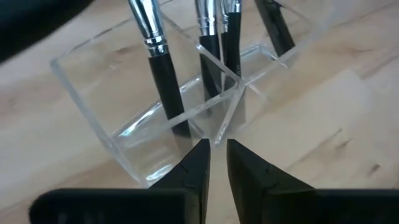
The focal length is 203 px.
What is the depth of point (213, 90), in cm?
14.4
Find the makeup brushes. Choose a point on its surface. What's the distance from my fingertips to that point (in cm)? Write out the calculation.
Where the fingertips would meet: pixel (219, 149), depth ≈ 11.0 cm
Makeup brushes: pixel (158, 62), depth ≈ 12.3 cm
Forward = object depth − fingertip depth = 12.3 − 11.0 = 1.3 cm
Right of the fingertips ≈ -3.6 cm
Down from the fingertips ≈ -5.0 cm
Straight-line distance = √(forward² + right² + down²) = √(1.3² + (-3.6)² + (-5.0)²) = 6.3 cm
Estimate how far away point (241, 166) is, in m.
0.079
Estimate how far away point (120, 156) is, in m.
0.140
